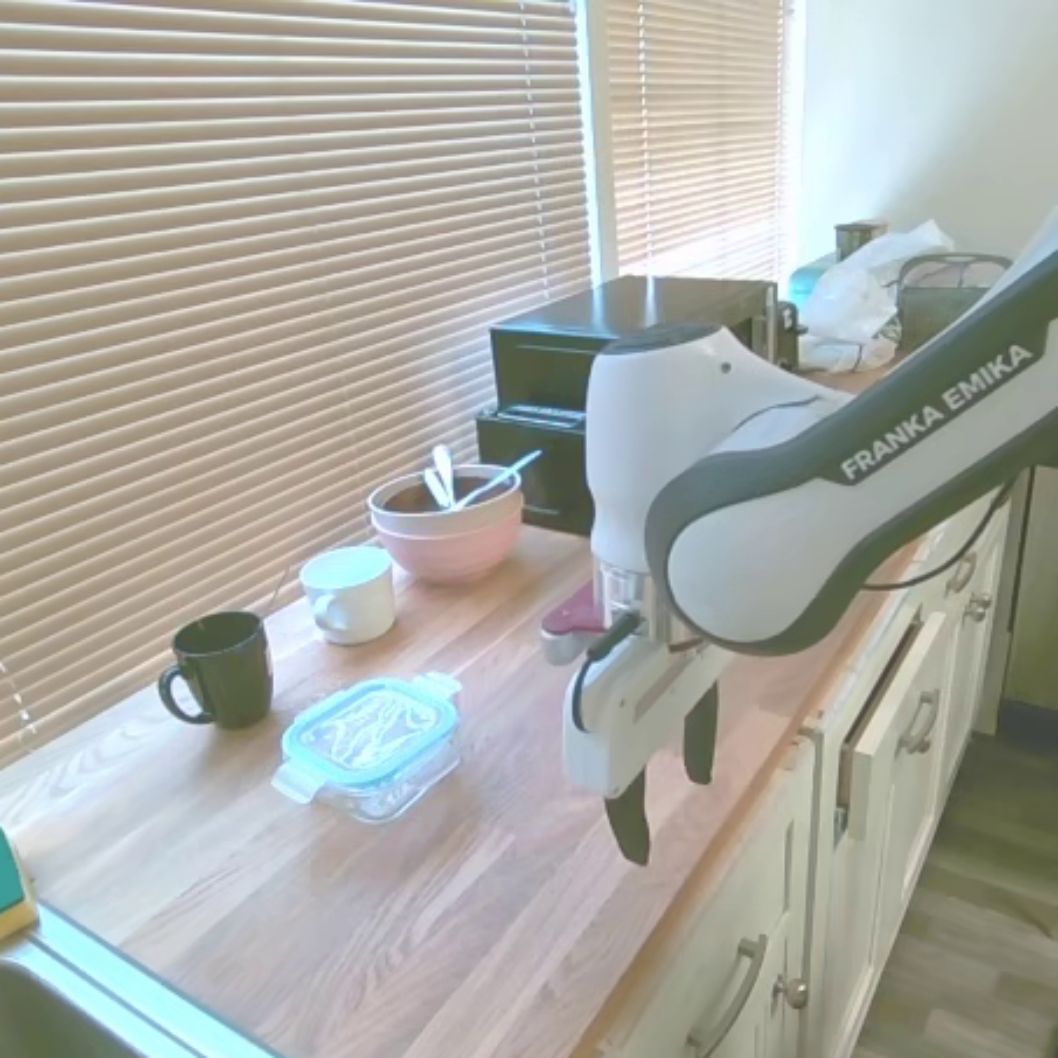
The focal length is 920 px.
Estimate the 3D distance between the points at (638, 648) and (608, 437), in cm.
12.8
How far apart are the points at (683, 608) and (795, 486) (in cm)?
8.0
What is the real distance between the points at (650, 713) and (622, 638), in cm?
5.7
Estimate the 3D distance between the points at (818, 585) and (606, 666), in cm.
16.8
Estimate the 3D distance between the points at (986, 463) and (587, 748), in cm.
27.7
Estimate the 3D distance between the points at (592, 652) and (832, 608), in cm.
15.8
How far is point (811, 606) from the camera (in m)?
0.40
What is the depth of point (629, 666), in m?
0.53
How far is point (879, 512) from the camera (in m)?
0.38
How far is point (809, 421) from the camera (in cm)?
46.0
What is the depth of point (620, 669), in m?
0.53
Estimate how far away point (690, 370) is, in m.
0.48
